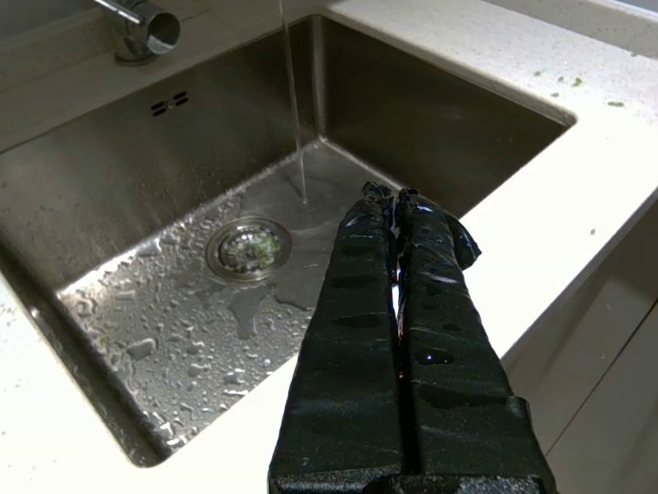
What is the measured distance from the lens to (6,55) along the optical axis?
1.937 ft

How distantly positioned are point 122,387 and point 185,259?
193mm

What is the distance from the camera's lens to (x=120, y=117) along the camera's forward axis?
2.017 feet

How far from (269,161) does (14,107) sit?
1.136 feet

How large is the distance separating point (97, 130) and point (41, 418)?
37.1 cm

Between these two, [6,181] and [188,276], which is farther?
[188,276]

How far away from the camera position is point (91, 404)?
341 mm

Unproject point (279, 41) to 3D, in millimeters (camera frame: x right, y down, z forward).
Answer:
(-67, -281, 720)

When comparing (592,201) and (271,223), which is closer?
(592,201)

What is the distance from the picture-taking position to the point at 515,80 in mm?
581

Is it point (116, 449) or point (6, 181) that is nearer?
point (116, 449)

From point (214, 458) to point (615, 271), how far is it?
50.7cm

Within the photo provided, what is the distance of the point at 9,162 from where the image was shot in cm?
55.2

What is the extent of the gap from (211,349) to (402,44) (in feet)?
1.457

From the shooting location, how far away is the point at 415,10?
709 mm

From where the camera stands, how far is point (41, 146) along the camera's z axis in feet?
1.857

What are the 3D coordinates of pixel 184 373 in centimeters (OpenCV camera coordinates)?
(-16.2, 14.3, 59.2)

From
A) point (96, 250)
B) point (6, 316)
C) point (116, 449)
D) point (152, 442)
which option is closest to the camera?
point (116, 449)

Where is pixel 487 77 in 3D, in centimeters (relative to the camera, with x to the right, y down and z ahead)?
(18.1, -19.3, 59.3)

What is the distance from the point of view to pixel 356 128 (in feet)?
2.631

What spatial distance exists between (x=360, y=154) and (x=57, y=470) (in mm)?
619

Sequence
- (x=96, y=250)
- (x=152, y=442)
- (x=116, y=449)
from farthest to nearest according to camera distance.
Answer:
(x=96, y=250) → (x=152, y=442) → (x=116, y=449)

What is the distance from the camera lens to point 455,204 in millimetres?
724
